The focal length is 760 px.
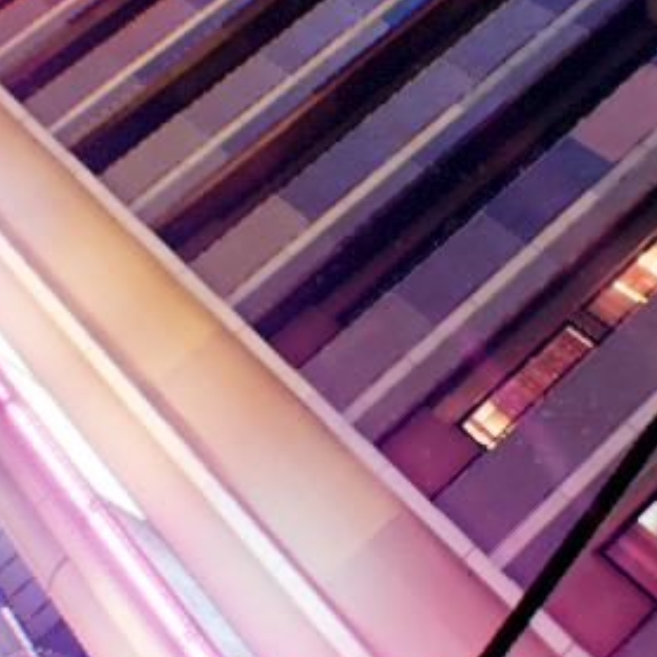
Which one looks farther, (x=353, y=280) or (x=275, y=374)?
(x=353, y=280)

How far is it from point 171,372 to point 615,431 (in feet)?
23.5

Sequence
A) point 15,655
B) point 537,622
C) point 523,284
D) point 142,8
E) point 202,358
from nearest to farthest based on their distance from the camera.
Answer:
point 537,622 → point 523,284 → point 202,358 → point 15,655 → point 142,8

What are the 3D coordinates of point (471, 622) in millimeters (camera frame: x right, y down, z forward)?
(1845, 3802, 9143)

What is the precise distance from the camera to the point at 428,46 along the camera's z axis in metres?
17.1

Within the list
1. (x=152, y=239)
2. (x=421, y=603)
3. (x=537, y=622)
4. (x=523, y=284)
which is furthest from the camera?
(x=152, y=239)

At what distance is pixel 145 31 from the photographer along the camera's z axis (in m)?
17.8

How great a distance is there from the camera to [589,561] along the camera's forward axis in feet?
33.3

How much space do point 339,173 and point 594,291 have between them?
16.0 ft

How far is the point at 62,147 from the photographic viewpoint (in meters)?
16.3

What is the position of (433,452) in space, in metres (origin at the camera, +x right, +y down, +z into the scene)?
(1.72, 2.02, 11.90)

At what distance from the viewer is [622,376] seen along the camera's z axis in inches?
401

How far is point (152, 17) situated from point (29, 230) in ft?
18.0

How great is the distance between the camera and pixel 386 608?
31.5ft

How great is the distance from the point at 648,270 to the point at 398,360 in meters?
5.03

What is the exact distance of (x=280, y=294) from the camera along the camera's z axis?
12.9m

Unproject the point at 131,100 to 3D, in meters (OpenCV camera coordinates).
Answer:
(-3.71, -4.32, 16.91)

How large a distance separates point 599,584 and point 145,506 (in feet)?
22.5

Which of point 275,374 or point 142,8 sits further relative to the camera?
point 142,8

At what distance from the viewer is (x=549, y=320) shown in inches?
497

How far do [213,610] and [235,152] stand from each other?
8.62 m

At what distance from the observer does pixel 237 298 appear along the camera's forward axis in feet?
43.1

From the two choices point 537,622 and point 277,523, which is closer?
point 537,622
